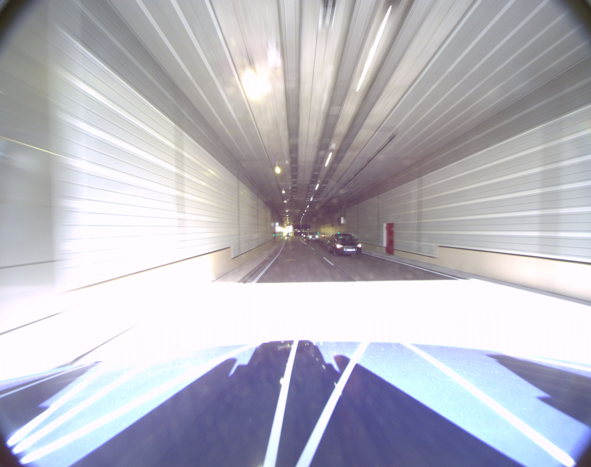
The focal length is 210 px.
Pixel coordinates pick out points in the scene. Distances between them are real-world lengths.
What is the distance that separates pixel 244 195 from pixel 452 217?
359 inches

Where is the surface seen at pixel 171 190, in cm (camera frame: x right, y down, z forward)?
(-275, -100, 456)

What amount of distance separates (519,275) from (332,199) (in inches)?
647

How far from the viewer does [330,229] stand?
34.8m

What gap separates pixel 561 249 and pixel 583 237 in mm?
427

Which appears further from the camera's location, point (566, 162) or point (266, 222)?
point (266, 222)

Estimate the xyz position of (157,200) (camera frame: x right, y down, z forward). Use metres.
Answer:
(-2.76, -0.70, 4.11)

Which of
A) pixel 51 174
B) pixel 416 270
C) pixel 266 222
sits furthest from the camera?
pixel 266 222

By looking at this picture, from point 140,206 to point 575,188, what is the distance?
8426 millimetres

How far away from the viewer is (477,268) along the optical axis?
6538mm

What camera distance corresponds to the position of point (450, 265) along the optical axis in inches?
304

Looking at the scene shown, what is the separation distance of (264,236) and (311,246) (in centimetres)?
728

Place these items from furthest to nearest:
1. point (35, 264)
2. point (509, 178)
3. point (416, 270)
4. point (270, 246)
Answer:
point (270, 246) > point (416, 270) > point (509, 178) > point (35, 264)

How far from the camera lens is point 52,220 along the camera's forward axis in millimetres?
2318

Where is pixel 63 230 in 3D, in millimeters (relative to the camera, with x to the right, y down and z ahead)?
(-2754, -60, 2447)

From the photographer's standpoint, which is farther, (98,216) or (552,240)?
(552,240)

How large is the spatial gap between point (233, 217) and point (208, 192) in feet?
8.55

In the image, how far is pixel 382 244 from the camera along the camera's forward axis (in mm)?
14034

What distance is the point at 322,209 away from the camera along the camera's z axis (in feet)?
100

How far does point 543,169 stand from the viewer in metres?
4.78

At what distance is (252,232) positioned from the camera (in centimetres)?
1278

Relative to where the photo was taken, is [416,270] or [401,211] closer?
[416,270]

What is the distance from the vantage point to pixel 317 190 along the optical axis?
54.7 ft
